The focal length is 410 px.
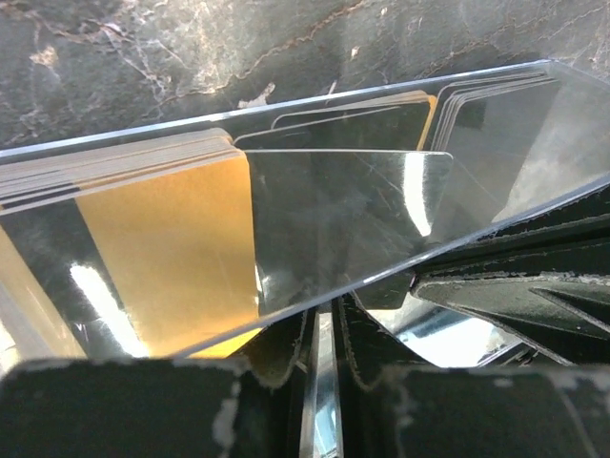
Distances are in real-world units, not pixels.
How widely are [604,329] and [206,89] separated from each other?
14.4cm

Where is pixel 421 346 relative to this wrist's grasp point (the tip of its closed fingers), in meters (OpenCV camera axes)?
(0.069, 0.058, 0.116)

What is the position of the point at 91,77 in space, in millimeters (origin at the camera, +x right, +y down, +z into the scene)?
(-44, -31, 88)

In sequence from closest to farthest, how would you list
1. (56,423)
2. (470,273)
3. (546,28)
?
1. (56,423)
2. (470,273)
3. (546,28)

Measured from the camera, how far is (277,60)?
0.105 metres

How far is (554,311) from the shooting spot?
127mm

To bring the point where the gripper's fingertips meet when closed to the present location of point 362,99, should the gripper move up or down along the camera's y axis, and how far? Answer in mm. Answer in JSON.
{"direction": "up", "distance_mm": 58}

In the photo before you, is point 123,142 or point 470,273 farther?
point 470,273

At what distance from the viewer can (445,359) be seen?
10.82 inches

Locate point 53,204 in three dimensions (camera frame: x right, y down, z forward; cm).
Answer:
(-5.8, -0.6, 9.8)

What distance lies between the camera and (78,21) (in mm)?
81

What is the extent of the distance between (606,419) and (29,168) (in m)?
0.108

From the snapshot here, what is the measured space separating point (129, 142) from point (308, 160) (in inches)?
1.80

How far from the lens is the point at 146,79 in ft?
0.306

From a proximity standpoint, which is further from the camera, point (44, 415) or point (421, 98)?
point (421, 98)

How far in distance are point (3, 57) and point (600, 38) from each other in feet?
0.679

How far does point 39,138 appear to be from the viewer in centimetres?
9.1

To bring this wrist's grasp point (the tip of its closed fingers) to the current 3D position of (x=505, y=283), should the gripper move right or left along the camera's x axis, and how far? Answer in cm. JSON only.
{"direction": "right", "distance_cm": 5.2}

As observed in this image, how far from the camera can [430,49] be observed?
0.126 metres

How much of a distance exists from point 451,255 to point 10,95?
118 millimetres

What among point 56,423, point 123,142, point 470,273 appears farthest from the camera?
point 470,273

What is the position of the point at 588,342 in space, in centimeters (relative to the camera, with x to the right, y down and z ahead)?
(9.8, 3.9, 13.5)

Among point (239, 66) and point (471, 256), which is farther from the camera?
point (471, 256)

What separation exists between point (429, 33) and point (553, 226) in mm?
68

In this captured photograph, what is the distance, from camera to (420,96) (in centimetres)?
13.0

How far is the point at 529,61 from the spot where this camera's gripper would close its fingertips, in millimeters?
116

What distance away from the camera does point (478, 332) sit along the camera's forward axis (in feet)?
0.891
